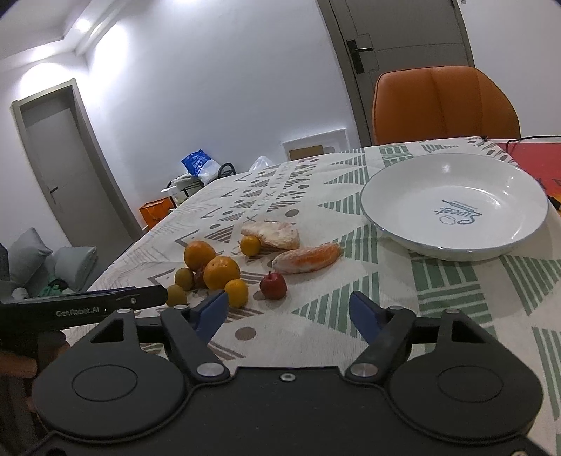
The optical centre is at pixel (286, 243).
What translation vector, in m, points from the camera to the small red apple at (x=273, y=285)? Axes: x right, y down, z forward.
(-0.013, 0.048, 0.227)
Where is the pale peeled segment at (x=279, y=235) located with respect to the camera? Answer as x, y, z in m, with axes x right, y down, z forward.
(-0.009, 0.004, 0.281)
